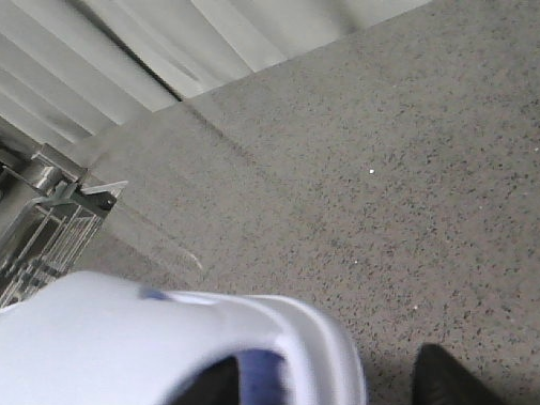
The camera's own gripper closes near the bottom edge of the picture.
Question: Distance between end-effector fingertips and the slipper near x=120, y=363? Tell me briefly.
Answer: The slipper near x=120, y=363 lies roughly 1.8 in from the fingertips.

